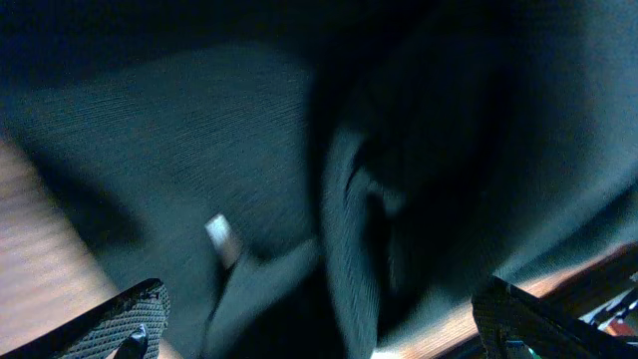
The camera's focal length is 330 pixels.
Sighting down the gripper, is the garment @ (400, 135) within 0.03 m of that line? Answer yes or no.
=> No.
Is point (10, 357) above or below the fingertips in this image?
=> Below.
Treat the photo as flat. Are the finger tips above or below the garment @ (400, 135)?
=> Below.
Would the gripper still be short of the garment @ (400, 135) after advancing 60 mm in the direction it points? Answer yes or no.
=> No.
